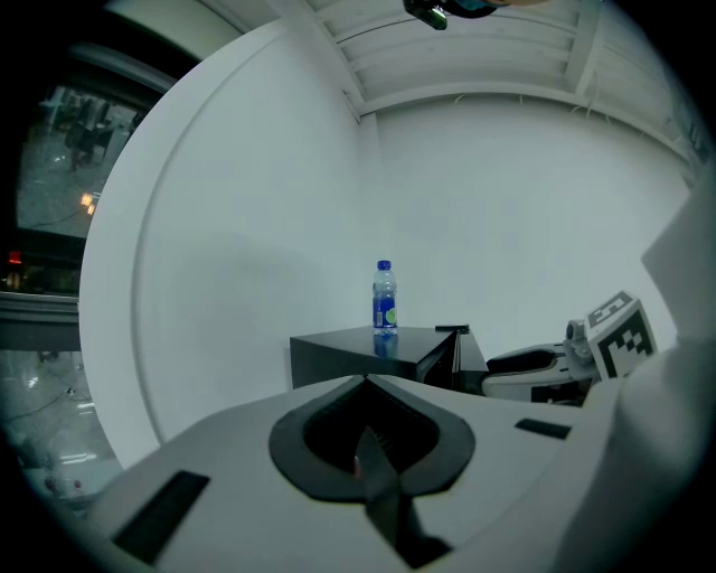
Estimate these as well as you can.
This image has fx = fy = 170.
Could you figure out which of pixel column 393, row 233 and pixel column 310, row 329 is farther away? Format: JSON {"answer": "pixel column 393, row 233"}
Could you figure out which of pixel column 506, row 350 and pixel column 461, row 216 is farther away? Format: JSON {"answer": "pixel column 461, row 216"}
From where this photo was taken, how far away is pixel column 352, row 176 in meters? Format: JSON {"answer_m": 0.912}
Work out how far pixel column 371, row 236 is from pixel column 393, row 233. (Unit: meters) Format: JSON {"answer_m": 0.132}
